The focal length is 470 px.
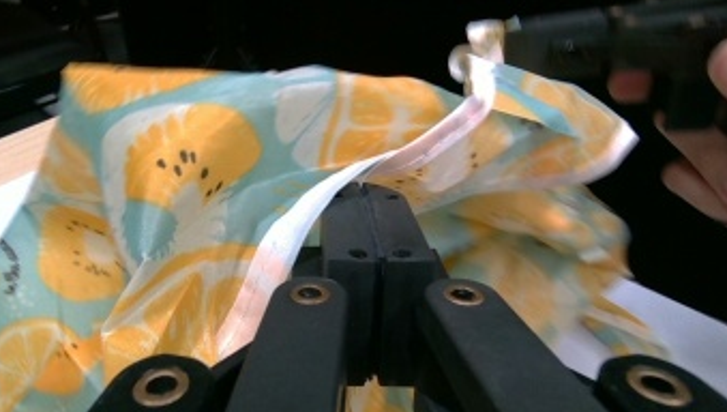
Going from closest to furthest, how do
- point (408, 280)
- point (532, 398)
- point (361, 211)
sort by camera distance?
point (532, 398)
point (408, 280)
point (361, 211)

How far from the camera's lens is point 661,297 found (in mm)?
342

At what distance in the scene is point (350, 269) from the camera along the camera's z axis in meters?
0.086

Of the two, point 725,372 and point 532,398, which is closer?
point 532,398

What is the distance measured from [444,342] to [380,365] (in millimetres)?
25

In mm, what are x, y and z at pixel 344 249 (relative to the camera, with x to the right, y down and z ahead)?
(-4, 8, 90)

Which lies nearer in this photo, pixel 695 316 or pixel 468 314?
pixel 468 314

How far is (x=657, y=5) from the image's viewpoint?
0.710 feet

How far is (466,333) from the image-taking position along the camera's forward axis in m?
0.067

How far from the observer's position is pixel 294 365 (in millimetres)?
60

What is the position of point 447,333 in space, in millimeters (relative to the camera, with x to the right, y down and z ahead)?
(12, 19, 68)

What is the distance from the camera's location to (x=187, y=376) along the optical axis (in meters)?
0.059

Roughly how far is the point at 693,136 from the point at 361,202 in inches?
7.55

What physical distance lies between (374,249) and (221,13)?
142.9 cm

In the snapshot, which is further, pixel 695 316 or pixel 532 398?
pixel 695 316

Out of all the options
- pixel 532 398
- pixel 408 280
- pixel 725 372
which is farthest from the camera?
pixel 725 372

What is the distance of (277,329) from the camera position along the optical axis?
6.7 cm

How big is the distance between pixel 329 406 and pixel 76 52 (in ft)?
3.884

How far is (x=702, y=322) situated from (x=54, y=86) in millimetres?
1125

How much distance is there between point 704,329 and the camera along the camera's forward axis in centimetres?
32.4

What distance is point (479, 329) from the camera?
6.8 cm

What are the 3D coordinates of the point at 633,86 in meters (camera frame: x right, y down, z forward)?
(0.124, -0.055, 0.226)
